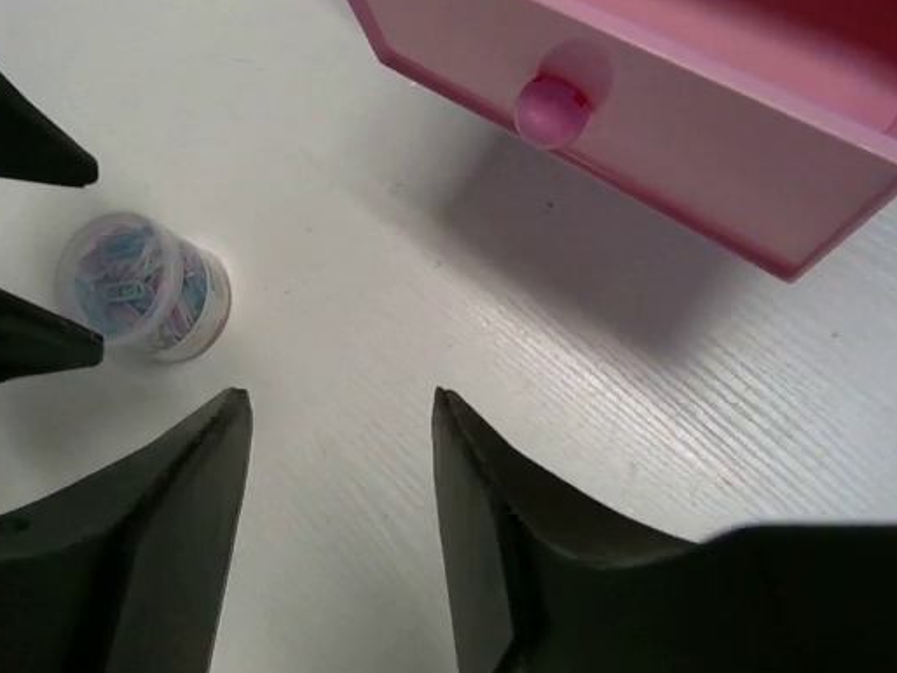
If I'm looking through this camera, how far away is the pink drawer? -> 8.0 inches from the camera.
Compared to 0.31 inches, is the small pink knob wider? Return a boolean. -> True
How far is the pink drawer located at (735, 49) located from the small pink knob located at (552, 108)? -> Approximately 3.0 inches.
